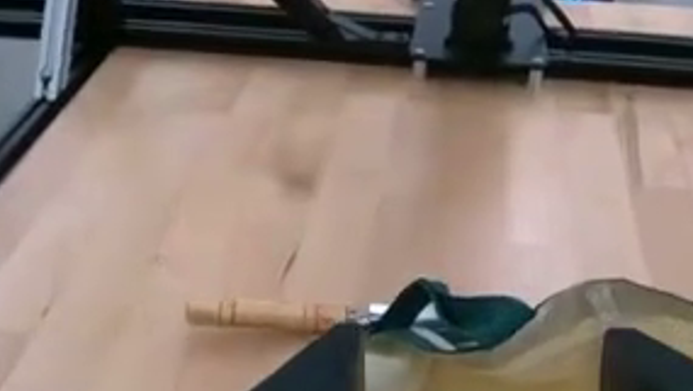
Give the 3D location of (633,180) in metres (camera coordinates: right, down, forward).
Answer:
(0.221, -0.011, 0.589)

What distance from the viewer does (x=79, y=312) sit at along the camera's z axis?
1.611 ft

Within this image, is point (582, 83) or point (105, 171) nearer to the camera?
point (105, 171)

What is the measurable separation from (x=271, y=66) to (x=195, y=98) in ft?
0.267

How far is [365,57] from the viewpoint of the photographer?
2.419 feet

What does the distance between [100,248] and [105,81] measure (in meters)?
0.232

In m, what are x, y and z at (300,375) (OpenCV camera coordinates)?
(-0.005, 0.020, 0.088)

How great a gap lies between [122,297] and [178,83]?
0.268 metres

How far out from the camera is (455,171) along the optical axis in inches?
23.77

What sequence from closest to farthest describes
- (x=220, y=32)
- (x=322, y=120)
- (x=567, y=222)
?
1. (x=567, y=222)
2. (x=322, y=120)
3. (x=220, y=32)

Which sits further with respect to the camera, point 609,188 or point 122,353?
point 609,188

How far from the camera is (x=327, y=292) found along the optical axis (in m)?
0.500

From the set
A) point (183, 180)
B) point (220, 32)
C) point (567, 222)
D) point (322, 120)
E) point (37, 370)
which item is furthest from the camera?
point (220, 32)

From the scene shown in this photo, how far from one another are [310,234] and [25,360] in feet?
0.624

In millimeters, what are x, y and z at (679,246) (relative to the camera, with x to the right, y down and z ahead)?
(232, 35, 528)

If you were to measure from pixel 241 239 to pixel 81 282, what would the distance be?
104mm

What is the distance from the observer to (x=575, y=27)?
74.8 cm

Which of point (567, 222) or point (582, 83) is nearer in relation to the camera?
point (567, 222)

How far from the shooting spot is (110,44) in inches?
30.20

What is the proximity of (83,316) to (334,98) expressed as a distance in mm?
298

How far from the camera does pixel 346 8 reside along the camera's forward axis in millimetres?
830

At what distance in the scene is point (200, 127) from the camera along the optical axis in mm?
655

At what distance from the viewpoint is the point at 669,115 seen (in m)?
0.667
